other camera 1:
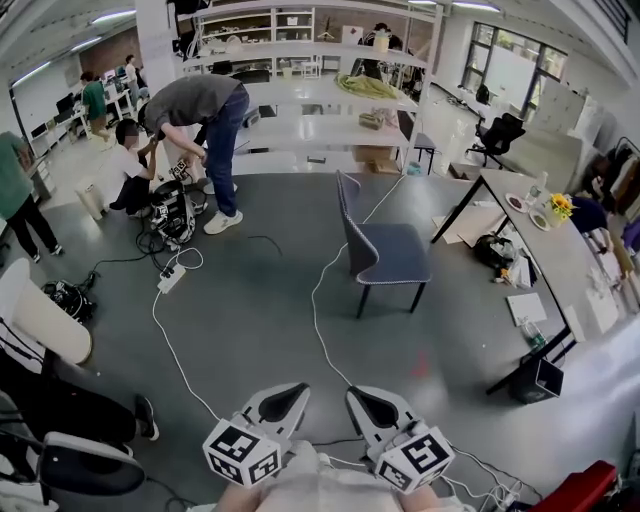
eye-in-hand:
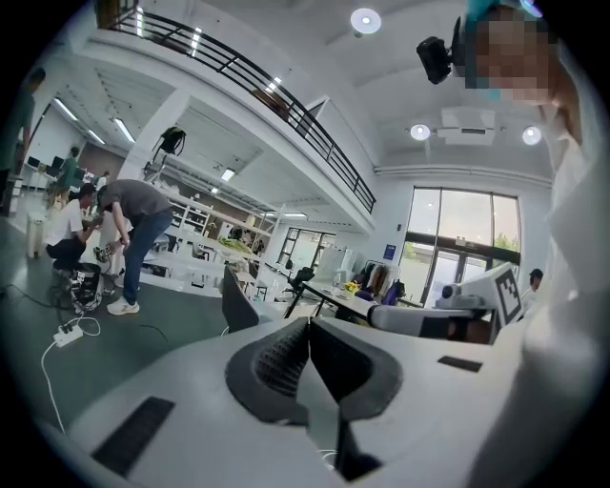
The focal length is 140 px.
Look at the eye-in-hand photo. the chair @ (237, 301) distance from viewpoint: 0.68 m.
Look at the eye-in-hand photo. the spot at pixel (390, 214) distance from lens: 4.39 m.
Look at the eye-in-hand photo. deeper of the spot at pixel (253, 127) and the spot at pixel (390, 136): The spot at pixel (390, 136).
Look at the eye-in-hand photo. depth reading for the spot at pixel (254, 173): 3.55 m.
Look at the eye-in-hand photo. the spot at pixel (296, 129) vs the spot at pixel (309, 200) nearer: The spot at pixel (296, 129).
